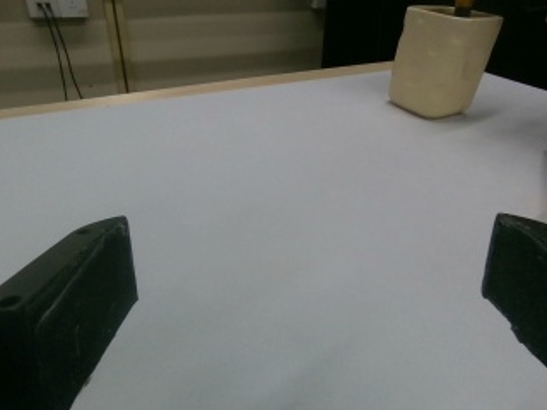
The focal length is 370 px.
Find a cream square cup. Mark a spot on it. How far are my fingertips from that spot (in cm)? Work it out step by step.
Where the fingertips would meet: at (303, 229), depth ≈ 11.4 cm
Cream square cup: at (447, 41), depth ≈ 37.9 cm
Ahead = object depth - fingertip depth = 37.9 - 11.4 = 26.5 cm
Right of the fingertips ≈ 17.0 cm
Down from the fingertips ≈ -17.6 cm
Straight-line distance = √(ahead² + right² + down²) = √(26.5² + 17.0² + (-17.6)²) = 36.1 cm
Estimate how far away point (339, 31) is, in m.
1.37
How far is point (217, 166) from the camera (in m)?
0.31
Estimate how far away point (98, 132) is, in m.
0.35
